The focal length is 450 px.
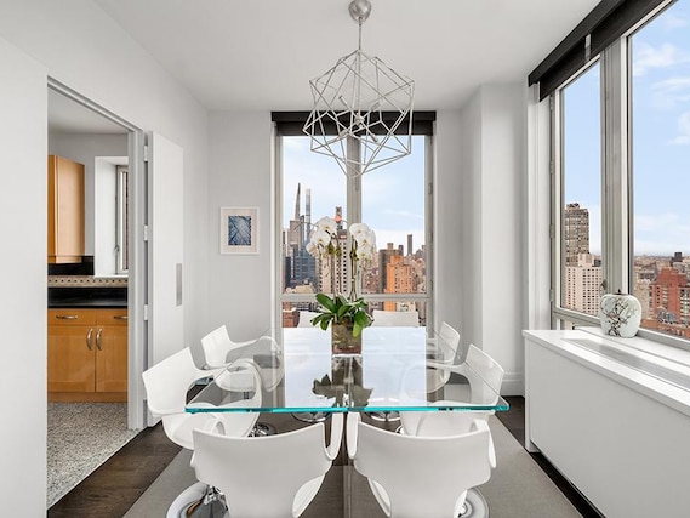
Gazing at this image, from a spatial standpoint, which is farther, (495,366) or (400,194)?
(400,194)

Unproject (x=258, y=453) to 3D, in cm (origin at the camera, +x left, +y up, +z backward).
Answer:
(27, -60, -141)

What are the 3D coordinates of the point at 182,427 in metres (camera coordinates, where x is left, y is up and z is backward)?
(0.79, -0.82, -2.23)

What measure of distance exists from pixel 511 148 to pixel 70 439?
4128mm

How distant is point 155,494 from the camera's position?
2.45 metres

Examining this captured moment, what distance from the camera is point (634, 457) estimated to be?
1.78 metres

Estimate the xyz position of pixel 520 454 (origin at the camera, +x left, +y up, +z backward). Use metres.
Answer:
(-1.13, -1.25, -2.87)

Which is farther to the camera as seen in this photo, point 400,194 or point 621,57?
point 400,194

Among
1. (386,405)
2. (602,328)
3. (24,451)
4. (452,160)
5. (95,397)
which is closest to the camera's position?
(386,405)

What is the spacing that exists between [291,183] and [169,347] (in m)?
2.21

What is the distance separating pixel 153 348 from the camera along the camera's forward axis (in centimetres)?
337

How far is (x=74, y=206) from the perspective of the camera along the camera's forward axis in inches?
174

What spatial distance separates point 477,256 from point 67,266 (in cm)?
401

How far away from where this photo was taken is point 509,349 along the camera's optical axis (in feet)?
13.3

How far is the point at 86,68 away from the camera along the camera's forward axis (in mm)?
2653

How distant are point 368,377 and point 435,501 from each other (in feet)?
2.43

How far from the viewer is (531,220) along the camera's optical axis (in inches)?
152

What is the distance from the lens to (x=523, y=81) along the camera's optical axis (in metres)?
3.94

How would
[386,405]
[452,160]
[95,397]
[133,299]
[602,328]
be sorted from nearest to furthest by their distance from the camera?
[386,405] < [602,328] < [133,299] < [95,397] < [452,160]

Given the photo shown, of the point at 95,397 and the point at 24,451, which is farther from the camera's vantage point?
the point at 95,397

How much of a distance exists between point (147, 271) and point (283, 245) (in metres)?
1.84

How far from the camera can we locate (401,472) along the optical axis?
56.2 inches

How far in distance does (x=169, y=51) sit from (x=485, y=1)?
2.27 metres
